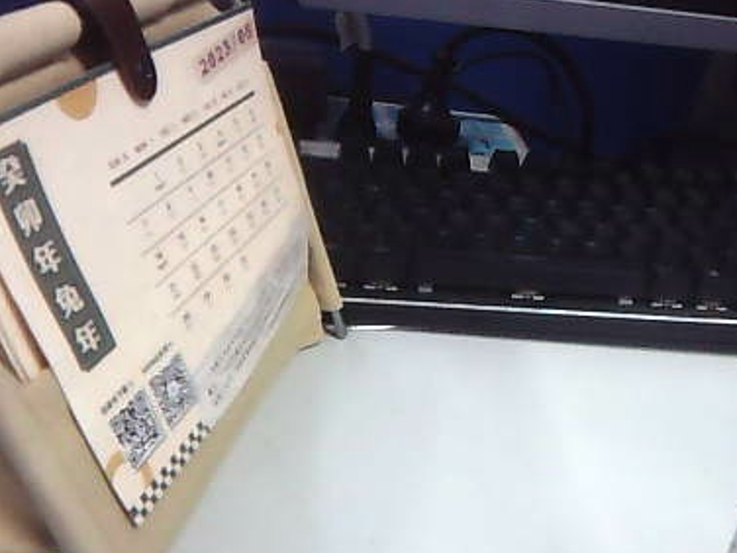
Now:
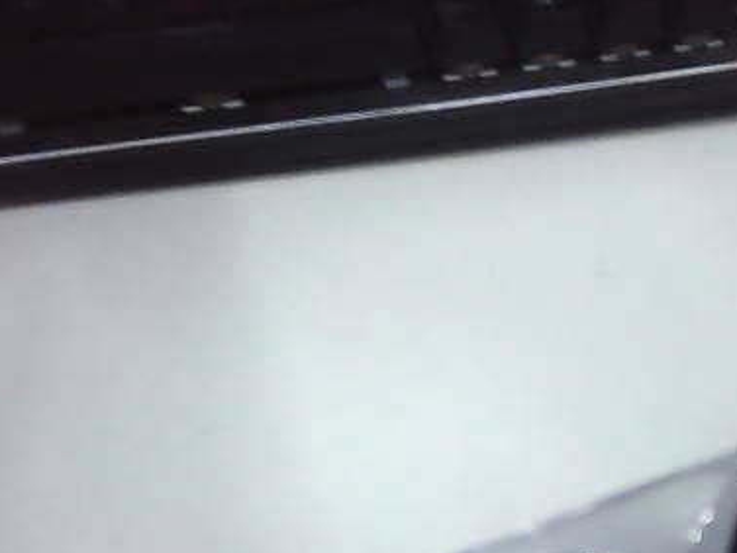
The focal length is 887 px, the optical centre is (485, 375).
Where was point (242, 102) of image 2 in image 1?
[543, 298]
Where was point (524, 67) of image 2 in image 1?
[697, 306]
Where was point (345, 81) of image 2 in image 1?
[600, 296]
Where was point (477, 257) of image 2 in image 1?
[661, 399]
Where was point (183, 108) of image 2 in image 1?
[512, 295]
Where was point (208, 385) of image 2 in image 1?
[519, 428]
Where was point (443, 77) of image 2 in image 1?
[652, 303]
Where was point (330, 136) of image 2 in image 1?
[584, 323]
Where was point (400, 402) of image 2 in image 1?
[620, 456]
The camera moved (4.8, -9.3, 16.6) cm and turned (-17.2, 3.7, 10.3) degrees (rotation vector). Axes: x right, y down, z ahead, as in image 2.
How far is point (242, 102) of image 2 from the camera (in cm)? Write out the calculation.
Same point in image 1: (543, 298)
Lens distortion: small
Without the rotation = (543, 298) rotated by (17.2, -3.7, -10.3) degrees = (447, 11)
Shift in x = 447 - 242 = 205 px
Pixels from centre = 447 - 485 = -38 px
Depth = (focal length · move right - pixels from centre · move ahead) / shift = (887 · 4.8 - (-38) · 16.6) / 205 = (4257.6 - (-630.8)) / 205 = 4888.4 / 205 = 23.8 cm
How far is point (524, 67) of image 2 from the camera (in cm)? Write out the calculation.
Same point in image 1: (697, 306)
Lens distortion: small
Without the rotation = (697, 306) rotated by (17.2, -3.7, -10.3) degrees = (610, -8)
Shift in x = 610 - 524 = 86 px
Pixels from centre = 610 - 485 = 125 px
Depth = (focal length · move right - pixels from centre · move ahead) / shift = (887 · 4.8 - 125 · 16.6) / 86 = (4257.6 - 2075) / 86 = 2182.6 / 86 = 25.4 cm
